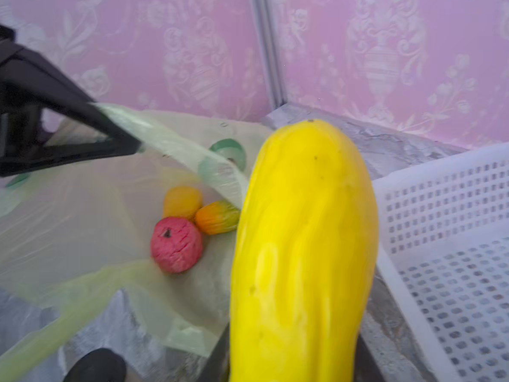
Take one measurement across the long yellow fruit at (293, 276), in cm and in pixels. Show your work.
True span ~ 3.6 cm
Edges: (232, 268), (371, 287)
Span in the image = sqrt((371 - 232)**2 + (287 - 268)**2) = 140 px
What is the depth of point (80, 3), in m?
0.495
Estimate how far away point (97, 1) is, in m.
0.510
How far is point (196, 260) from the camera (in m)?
0.408
